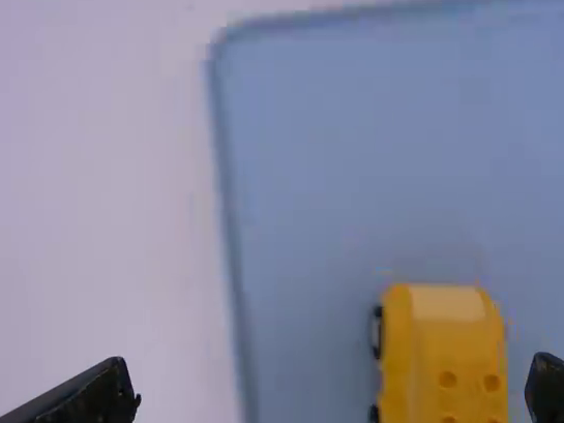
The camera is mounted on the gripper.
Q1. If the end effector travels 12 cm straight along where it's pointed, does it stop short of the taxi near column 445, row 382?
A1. no

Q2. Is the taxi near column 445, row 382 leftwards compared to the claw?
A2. no

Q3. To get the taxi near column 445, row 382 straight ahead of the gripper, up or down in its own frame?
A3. down

